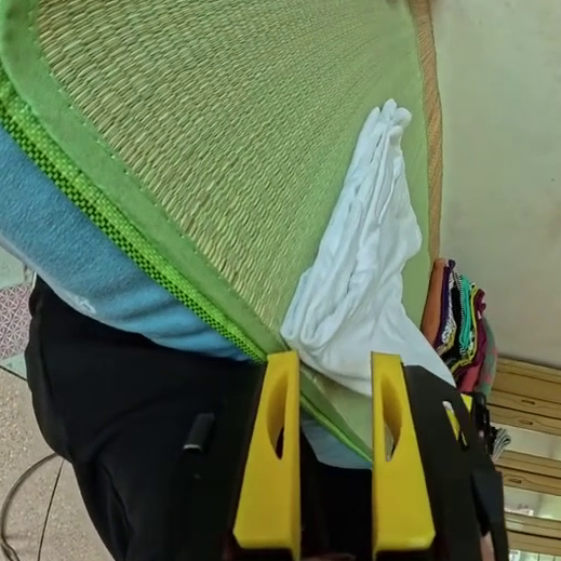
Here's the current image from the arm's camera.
Input: How much distance separates the camera from point [114, 351]? Round it. Don't use digits.
Output: twenty-four centimetres
Input: Tell me the distance between the camera and point [463, 307]. Round it. Don't use digits.
Output: one hundred forty-one centimetres
Input: Which is more close to camera, point [493, 374] or point [176, 303]?
Output: point [176, 303]
Input: Can you measure point [493, 374] to point [529, 202]? Round it. Don't use digits.
Output: one hundred twenty centimetres
Input: farther from camera: point [291, 224] than point [529, 202]?
Output: no
Input: Report the depth value at point [438, 211]. Round it. Don't use digits.
Output: one hundred forty-seven centimetres
